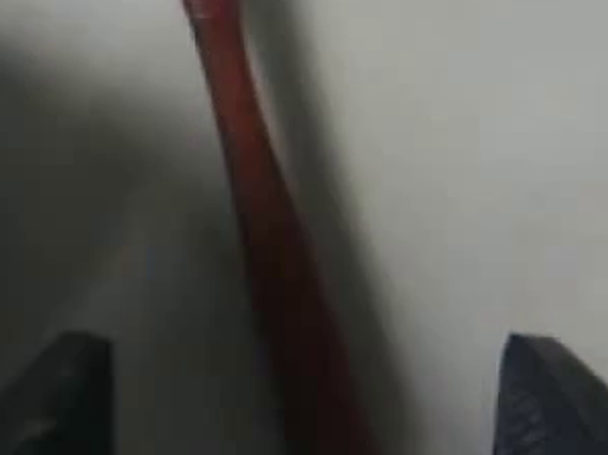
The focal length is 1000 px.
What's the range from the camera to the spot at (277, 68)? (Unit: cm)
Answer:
17.0 centimetres
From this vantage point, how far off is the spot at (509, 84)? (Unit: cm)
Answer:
16.4 centimetres
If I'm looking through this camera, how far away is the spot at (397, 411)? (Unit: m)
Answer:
0.178 metres
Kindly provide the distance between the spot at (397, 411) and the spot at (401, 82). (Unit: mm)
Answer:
57 millimetres
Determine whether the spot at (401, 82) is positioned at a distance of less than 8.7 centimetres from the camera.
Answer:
No
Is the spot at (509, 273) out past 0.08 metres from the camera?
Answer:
Yes
